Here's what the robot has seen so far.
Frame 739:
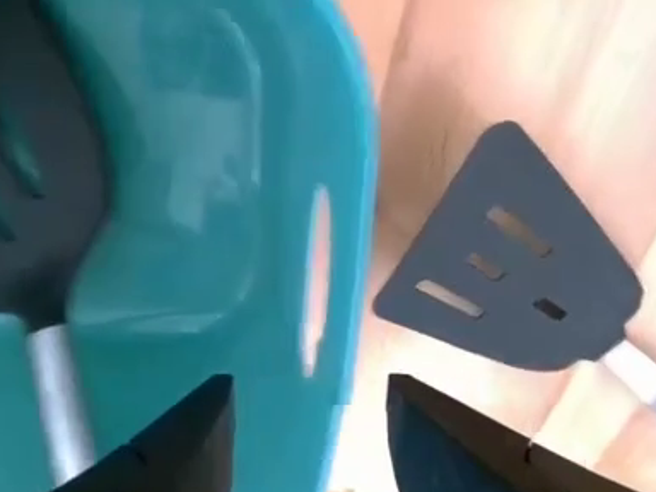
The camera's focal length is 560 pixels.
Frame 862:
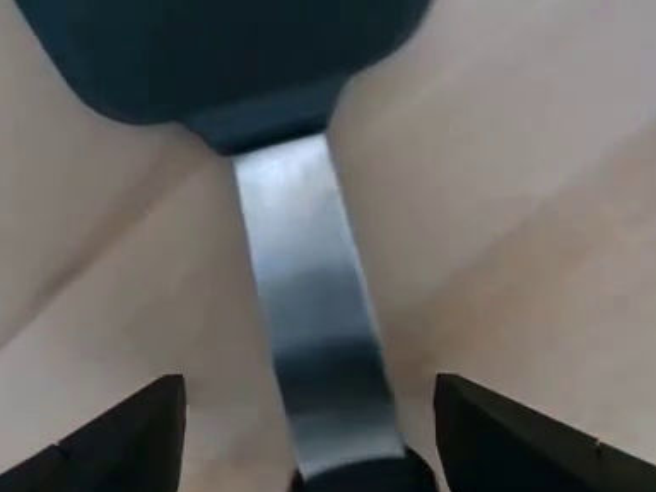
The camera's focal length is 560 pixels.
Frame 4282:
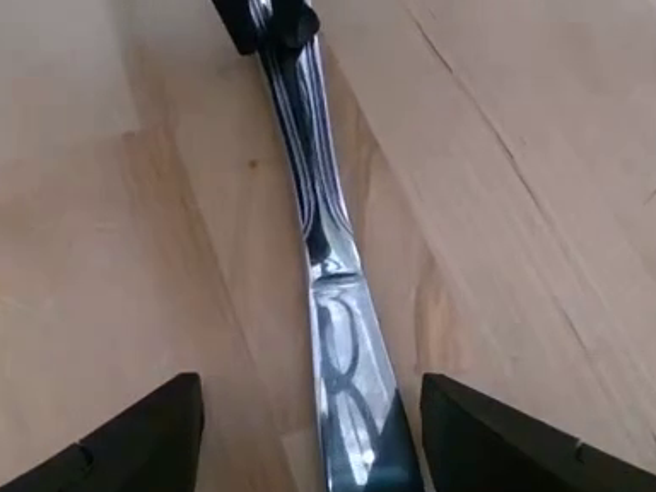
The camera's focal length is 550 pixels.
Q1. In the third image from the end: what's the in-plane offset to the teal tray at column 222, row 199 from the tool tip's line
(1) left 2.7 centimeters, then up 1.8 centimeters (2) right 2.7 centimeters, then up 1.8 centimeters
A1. 1

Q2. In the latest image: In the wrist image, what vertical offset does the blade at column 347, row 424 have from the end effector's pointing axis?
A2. Down 0.2 centimeters

